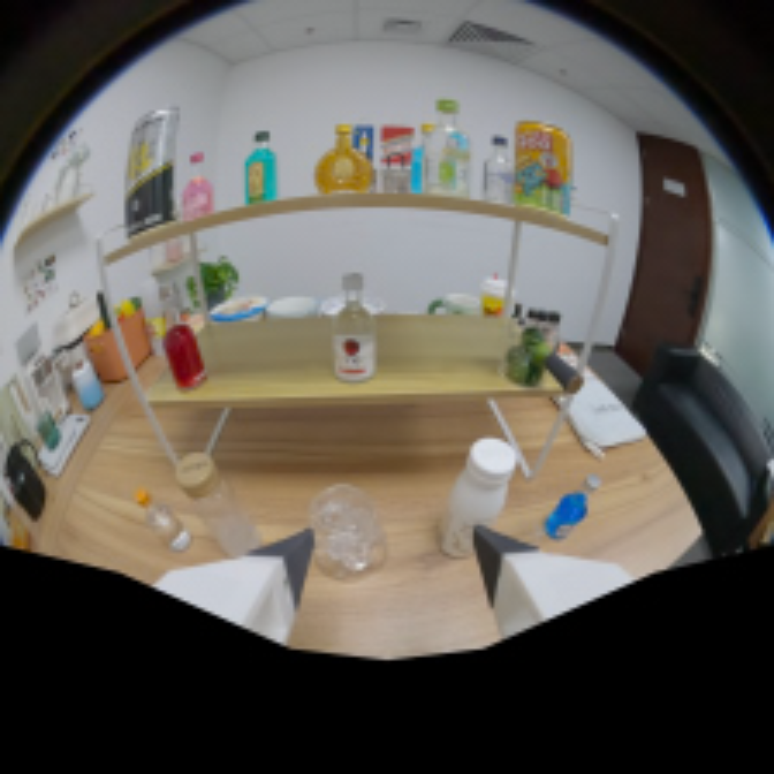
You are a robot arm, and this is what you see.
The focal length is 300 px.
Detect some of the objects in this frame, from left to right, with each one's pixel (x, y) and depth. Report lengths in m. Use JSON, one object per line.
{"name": "white bottle", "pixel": [164, 523], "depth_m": 0.239}
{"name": "red liquid bottle", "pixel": [181, 343], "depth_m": 0.244}
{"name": "glass jar with lid", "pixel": [198, 478], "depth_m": 0.199}
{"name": "teal liquid bottle", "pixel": [260, 167], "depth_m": 0.241}
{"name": "yellow liquid bottle", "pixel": [340, 171], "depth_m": 0.259}
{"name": "clear glass cup", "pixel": [350, 540], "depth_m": 0.249}
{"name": "clear liquor bottle", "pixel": [354, 329], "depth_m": 0.253}
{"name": "wooden two-tier shelf", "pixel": [419, 357], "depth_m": 0.328}
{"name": "clear liquor bottle", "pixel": [447, 150], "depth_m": 0.170}
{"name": "white bottle", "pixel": [478, 492], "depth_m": 0.229}
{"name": "white bottle", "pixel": [499, 174], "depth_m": 0.257}
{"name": "small blue bottle", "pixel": [568, 513], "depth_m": 0.275}

